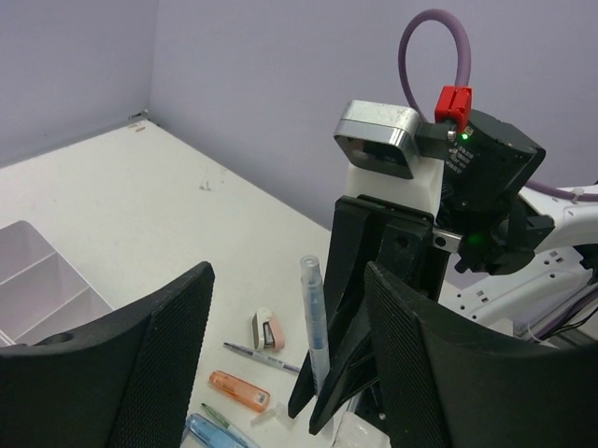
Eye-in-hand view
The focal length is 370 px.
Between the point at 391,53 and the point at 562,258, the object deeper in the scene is the point at 391,53.
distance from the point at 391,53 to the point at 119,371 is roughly 684 millimetres
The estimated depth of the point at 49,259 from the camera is 412 millimetres.
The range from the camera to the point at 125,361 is 73 millimetres.
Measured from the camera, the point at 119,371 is 70 millimetres away.
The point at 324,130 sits 758 millimetres from the camera.
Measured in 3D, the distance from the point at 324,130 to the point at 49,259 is 536 millimetres.
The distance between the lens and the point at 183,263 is 612 millimetres.
